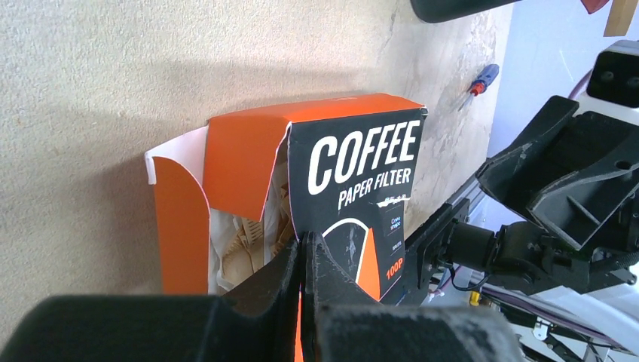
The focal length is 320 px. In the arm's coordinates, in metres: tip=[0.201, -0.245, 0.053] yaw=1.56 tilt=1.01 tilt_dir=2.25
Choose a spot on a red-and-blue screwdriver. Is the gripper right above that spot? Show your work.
Red-and-blue screwdriver: pixel (484, 79)
Where the gripper would land: (245, 214)
Gap right in the image ≈ 0.408 m
Gap up in the image ≈ 0.084 m
Image right, in the arm's axes = (cos(yaw), sin(yaw)) = (cos(1.56), sin(1.56)) = (0.011, 1.000)
Image up, in the arm's axes = (-sin(yaw), cos(yaw)) = (-1.000, 0.011)
Move = gap right × image right + gap up × image up = 0.408 × (0.011, 1.000) + 0.084 × (-1.000, 0.011) = (-0.080, 0.409) m
Goal = tip + move = (0.201, -0.245) + (-0.080, 0.409) = (0.121, 0.164) m
Distance to move = √((-0.080)² + 0.409²) = 0.417 m
Lined up (within 0.02 m)? 0.417 ≥ 0.02, so no
